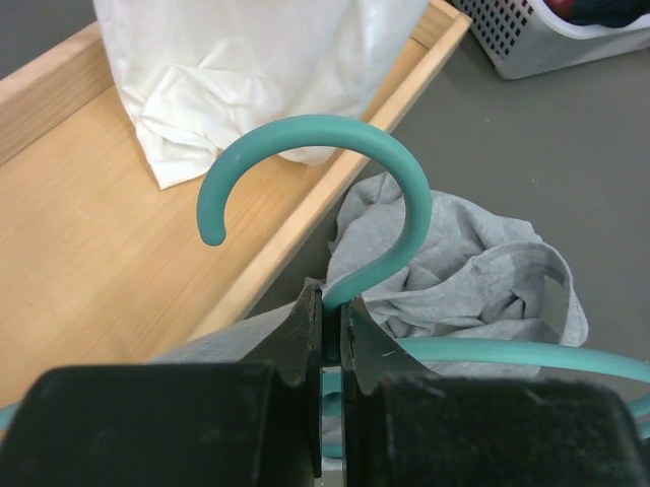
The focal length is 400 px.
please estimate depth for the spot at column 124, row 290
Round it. Roughly 29 centimeters
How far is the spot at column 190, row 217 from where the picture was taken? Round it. Roughly 32 centimeters
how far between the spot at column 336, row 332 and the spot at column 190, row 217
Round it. Roughly 25 centimeters
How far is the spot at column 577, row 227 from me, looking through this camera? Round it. Roughly 41 centimeters
